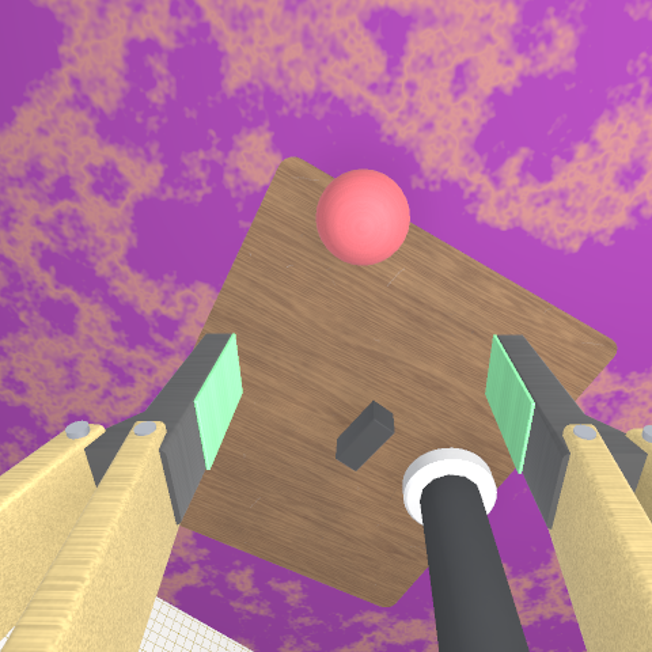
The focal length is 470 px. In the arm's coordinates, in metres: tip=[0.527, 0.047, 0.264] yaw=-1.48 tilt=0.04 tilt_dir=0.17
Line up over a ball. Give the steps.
Ball: pixel (363, 218)
Spot straight below the gripper: (364, 245)
Gap right in the image ≈ -0.001 m
Gap up in the image ≈ 0.019 m
Image right, in the arm's axes = (cos(yaw), sin(yaw)) = (cos(-1.48), sin(-1.48)) = (0.091, -0.996)
Image up, in the arm's axes = (-sin(yaw), cos(yaw)) = (0.996, 0.091)
Move = gap right × image right + gap up × image up = -0.001 × (0.091, -0.996) + 0.019 × (0.996, 0.091) = (0.019, 0.003) m
New position = tip + move = (0.527, 0.047) + (0.019, 0.003) = (0.546, 0.050) m
Length of the move = √(0.019² + 0.003²) = 0.019 m
Already lined up (within 0.02 m)? 0.019 < 0.02, so yes
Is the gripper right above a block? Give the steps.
Block: pixel (364, 436)
Spot straight below the gripper: (364, 245)
Gap right in the image ≈ 0.000 m
Gap up in the image ≈ -0.178 m
Image right, in the arm's axes = (cos(yaw), sin(yaw)) = (cos(-1.48), sin(-1.48)) = (0.091, -0.996)
Image up, in the arm's axes = (-sin(yaw), cos(yaw)) = (0.996, 0.091)
Move = gap right × image right + gap up × image up = 0.000 × (0.091, -0.996) + (-0.178) × (0.996, 0.091) = (-0.177, -0.016) m
New position = tip + move = (0.527, 0.047) + (-0.177, -0.016) = (0.350, 0.031) m
Length of the move = √((-0.177)² + (-0.016)²) = 0.178 m
Lined up (within 0.02 m)? 0.178 ≥ 0.02, so no
